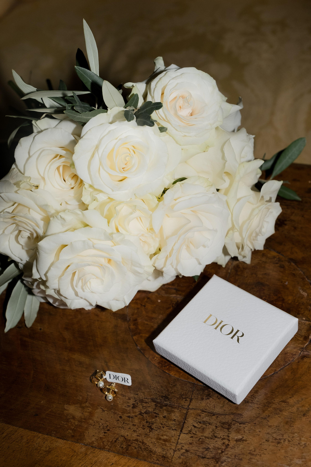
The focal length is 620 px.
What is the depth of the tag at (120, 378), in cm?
56.2
